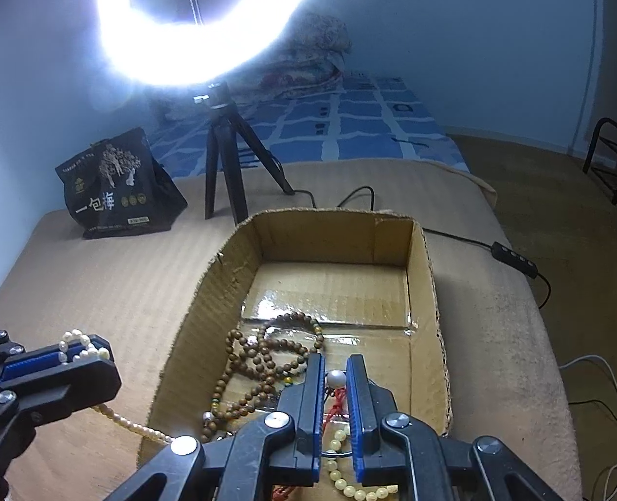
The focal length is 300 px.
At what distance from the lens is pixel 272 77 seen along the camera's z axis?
0.935 m

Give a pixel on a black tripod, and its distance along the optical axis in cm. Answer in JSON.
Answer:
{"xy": [226, 155], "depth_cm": 32.2}

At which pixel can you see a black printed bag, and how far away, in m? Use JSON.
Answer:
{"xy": [118, 184], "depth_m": 0.399}

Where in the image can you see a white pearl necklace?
[80,342]

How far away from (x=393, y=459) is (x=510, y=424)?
19.1 centimetres

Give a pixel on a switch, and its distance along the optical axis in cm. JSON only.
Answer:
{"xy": [505, 253], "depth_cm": 29.8}

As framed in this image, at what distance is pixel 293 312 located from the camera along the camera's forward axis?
0.853 feet

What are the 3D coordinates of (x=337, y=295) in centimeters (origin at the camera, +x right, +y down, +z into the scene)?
(2.8, 4.3, 27.8)

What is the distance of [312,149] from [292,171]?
0.405 ft

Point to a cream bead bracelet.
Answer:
[359, 496]

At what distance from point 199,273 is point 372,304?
0.672 feet

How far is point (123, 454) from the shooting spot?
0.593 ft

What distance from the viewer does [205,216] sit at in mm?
433

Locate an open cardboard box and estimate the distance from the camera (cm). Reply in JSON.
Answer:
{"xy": [328, 218], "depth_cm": 28.5}

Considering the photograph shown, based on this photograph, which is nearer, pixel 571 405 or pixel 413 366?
pixel 413 366

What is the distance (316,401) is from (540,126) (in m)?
1.953

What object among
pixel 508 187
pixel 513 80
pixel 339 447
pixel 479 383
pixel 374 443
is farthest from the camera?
pixel 513 80

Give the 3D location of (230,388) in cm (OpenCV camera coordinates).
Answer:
(-6.6, 11.2, 22.2)

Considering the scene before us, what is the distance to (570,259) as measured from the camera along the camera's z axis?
69.3 cm

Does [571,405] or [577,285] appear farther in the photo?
[577,285]

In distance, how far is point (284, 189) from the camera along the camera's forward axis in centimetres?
44.2

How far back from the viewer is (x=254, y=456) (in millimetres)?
60

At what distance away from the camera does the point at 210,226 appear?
410 millimetres
